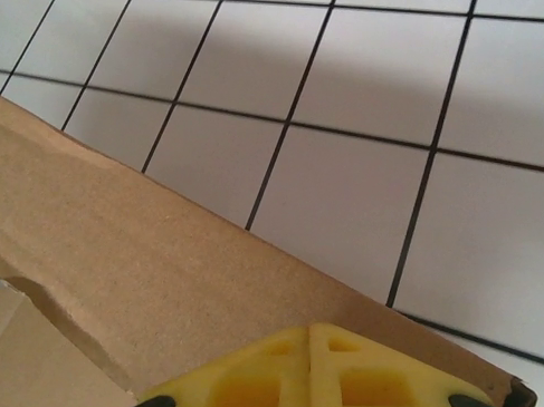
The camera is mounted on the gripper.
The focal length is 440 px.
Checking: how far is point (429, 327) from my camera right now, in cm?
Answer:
23.3 centimetres.
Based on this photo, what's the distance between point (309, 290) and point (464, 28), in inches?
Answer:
roughly 9.7 inches
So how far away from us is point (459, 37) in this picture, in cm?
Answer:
It's 27.8 centimetres away.
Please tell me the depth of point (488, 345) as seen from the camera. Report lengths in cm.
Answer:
Depth: 21.9 centimetres.
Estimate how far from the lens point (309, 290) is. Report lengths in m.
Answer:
0.113 metres or so.
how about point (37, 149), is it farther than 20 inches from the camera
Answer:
no
